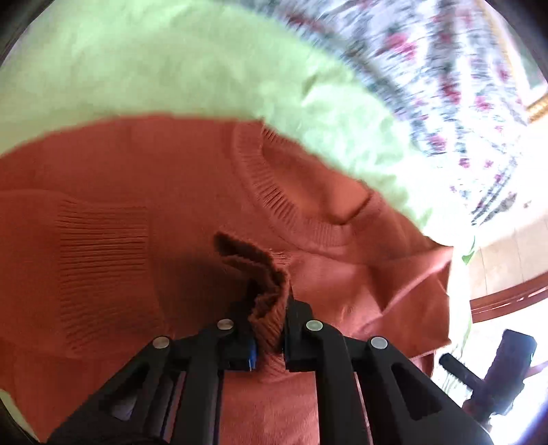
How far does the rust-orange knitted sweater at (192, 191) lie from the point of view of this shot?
Somewhere near 12.1 cm.
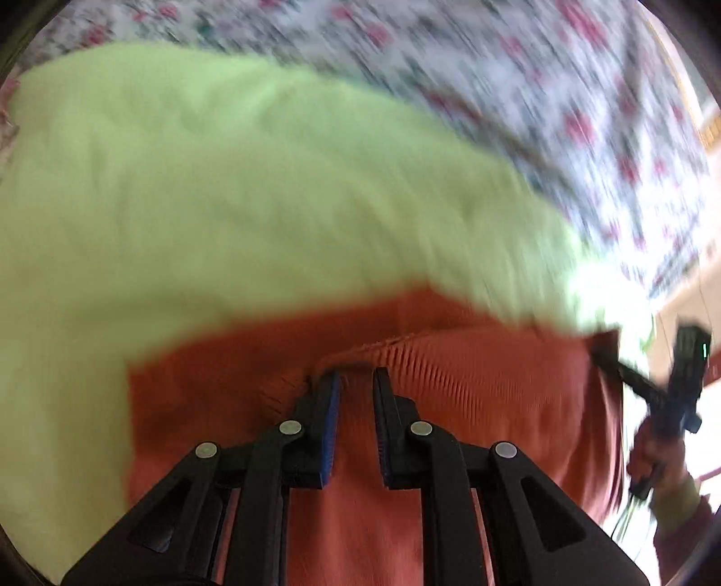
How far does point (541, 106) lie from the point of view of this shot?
Somewhere near 11.2 cm.
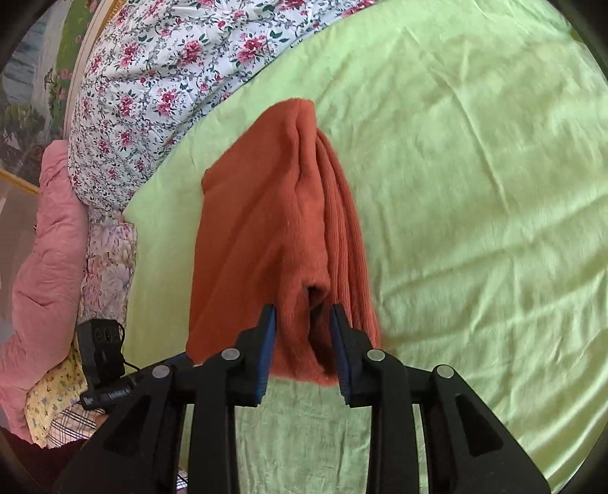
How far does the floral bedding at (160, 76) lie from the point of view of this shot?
Somewhere near 25.3 cm.
